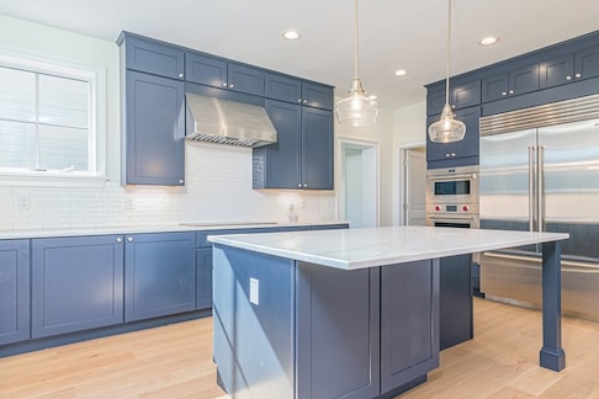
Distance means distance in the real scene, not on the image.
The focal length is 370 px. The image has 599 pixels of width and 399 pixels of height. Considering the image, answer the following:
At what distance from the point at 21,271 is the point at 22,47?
1888mm

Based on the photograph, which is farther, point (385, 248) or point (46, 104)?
point (46, 104)

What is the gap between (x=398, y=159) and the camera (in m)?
5.88

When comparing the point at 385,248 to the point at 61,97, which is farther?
the point at 61,97

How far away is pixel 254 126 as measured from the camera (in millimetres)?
3998

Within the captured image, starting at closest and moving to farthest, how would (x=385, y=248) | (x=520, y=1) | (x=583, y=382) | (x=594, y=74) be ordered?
(x=385, y=248)
(x=583, y=382)
(x=520, y=1)
(x=594, y=74)

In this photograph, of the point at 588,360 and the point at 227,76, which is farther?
the point at 227,76

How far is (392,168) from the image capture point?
19.5ft

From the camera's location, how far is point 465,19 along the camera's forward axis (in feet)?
9.97

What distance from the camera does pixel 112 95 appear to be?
364 centimetres

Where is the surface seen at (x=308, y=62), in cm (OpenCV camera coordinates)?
(11, -152, 410)

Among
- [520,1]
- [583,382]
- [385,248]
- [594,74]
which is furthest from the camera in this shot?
[594,74]

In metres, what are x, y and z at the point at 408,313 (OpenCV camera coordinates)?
(0.61, 0.64, 2.06)

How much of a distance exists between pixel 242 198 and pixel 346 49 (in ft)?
6.63

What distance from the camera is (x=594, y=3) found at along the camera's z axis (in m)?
2.75

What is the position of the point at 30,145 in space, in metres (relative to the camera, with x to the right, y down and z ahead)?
(-2.34, -0.47, 3.36)

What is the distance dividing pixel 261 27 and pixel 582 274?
145 inches

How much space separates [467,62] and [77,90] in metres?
3.98

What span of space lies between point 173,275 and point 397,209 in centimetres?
370

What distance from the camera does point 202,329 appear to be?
332 cm

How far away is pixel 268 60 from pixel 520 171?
2.93m

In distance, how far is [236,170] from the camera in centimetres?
437

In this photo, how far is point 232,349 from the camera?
6.85ft
